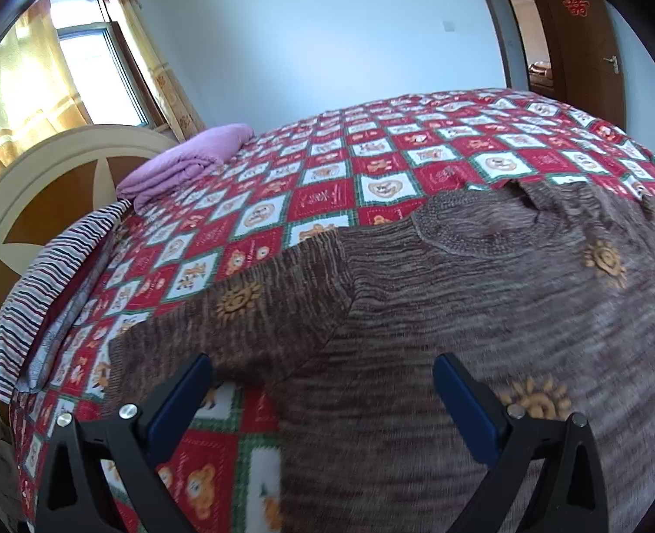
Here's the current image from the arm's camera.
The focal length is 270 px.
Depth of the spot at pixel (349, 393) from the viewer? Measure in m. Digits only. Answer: 0.156
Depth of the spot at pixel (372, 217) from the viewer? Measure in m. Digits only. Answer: 0.316
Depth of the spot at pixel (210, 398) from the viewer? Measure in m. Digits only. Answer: 0.183
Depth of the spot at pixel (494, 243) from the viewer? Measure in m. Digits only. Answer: 0.216
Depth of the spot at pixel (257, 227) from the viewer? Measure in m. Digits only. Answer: 0.368
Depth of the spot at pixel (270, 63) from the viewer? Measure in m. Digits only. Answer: 1.498
